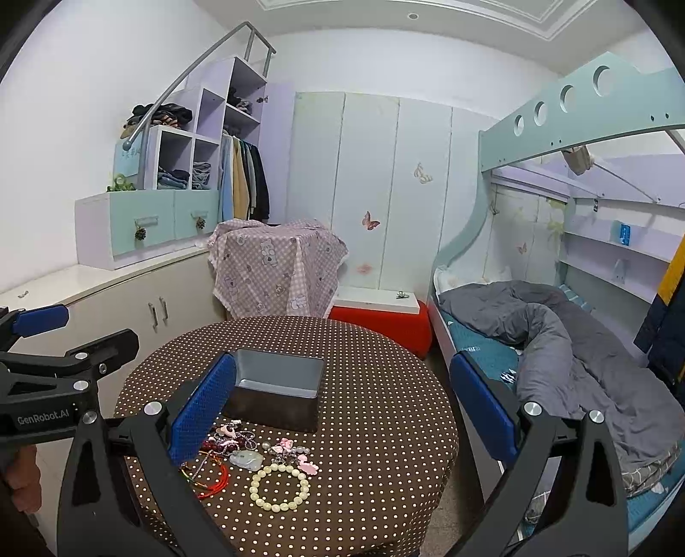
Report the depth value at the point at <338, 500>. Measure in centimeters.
21.4

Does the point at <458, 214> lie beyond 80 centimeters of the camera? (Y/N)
Y

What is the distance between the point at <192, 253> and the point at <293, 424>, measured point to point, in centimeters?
102.6

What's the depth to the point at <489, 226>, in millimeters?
1682

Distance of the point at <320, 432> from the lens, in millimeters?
317

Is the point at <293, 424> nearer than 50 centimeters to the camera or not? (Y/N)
Y

